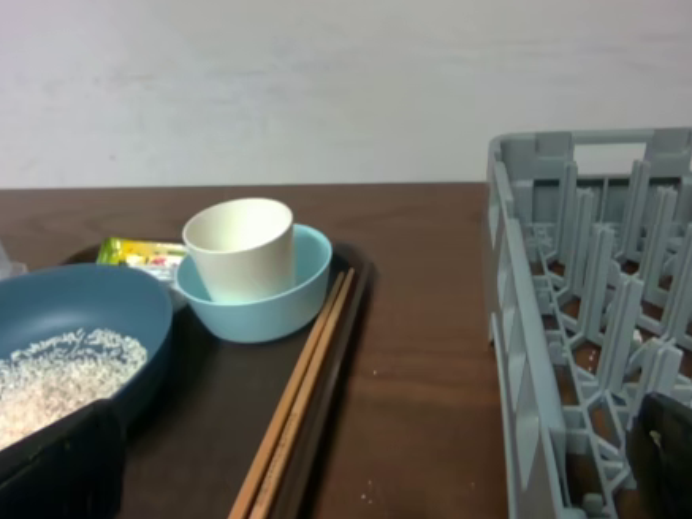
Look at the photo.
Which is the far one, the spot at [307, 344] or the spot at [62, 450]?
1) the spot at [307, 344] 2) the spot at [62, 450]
1)
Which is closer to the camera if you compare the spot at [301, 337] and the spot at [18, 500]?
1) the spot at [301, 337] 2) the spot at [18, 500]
2)
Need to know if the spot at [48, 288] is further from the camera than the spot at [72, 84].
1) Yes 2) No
2)
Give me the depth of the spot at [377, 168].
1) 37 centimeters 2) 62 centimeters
2)
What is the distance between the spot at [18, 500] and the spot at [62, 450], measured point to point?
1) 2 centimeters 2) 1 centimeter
2)
